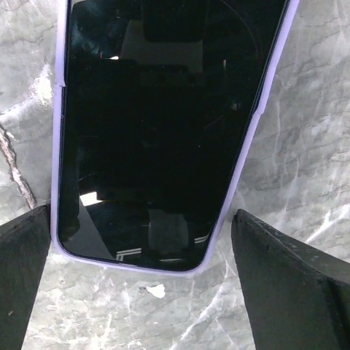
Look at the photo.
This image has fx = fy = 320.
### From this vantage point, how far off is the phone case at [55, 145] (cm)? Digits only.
13.0

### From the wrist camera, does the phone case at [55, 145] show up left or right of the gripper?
left

